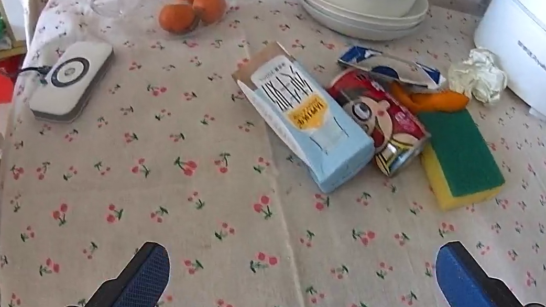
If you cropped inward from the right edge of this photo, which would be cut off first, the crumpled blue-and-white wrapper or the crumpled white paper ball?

the crumpled white paper ball

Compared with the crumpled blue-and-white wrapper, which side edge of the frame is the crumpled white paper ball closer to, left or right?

right

